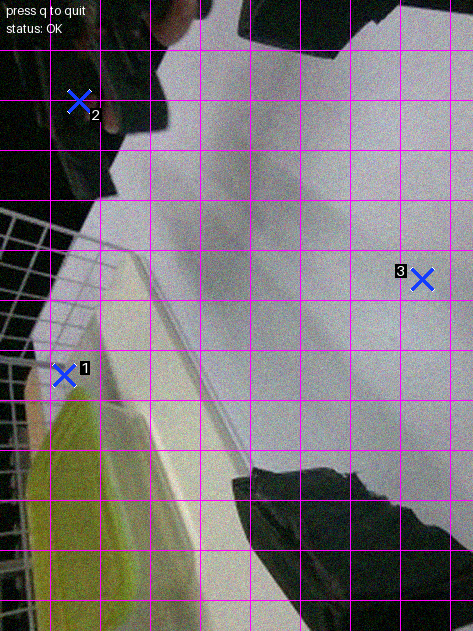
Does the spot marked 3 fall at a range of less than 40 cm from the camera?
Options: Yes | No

Yes

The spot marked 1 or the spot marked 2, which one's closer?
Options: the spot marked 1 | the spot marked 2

the spot marked 2

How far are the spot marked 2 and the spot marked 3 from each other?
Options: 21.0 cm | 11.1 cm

21.0 cm

